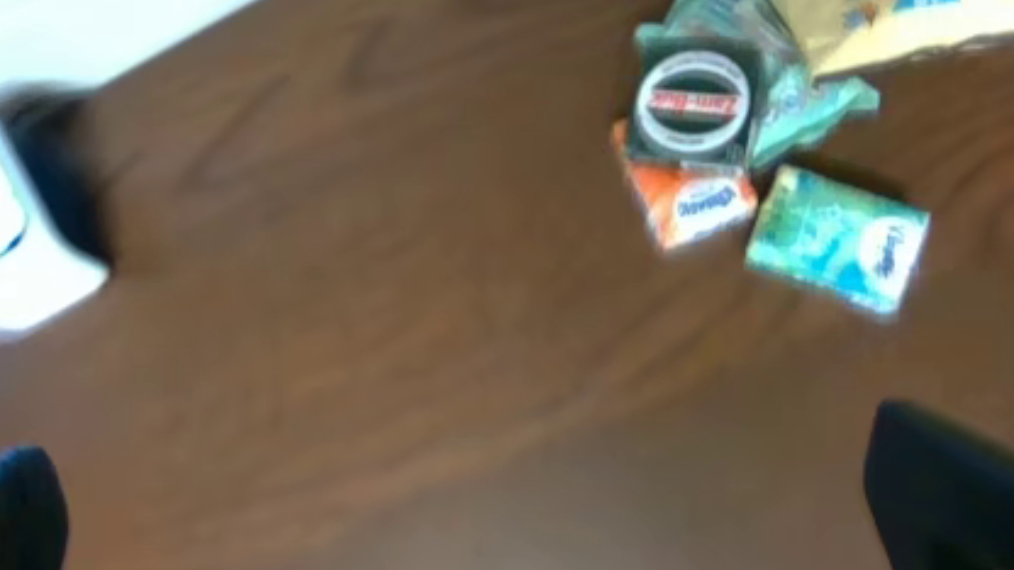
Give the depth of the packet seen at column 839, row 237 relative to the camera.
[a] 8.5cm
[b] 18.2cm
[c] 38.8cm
[c] 38.8cm
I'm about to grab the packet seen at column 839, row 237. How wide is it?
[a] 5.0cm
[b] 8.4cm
[a] 5.0cm
